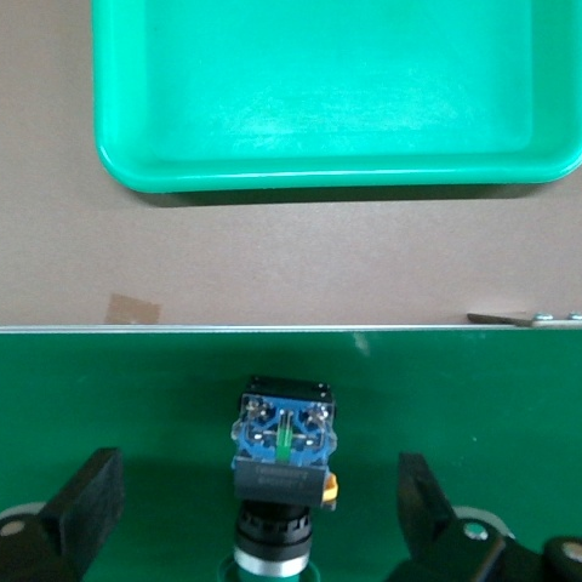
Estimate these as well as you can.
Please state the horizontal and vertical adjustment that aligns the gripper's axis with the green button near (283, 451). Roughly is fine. 7mm to the right, then 13mm up.
